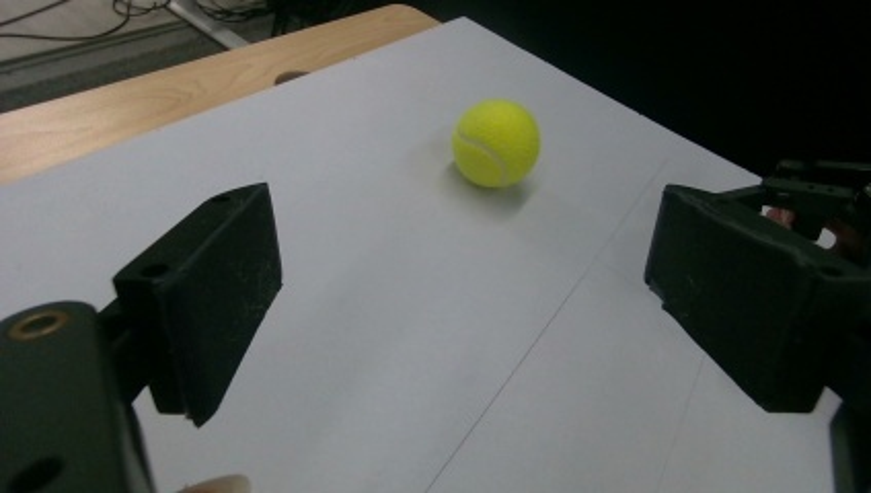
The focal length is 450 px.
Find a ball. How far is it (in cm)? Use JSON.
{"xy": [496, 142], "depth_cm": 31.4}
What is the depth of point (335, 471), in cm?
20.3
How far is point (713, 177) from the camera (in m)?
0.440
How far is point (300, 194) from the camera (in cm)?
31.1
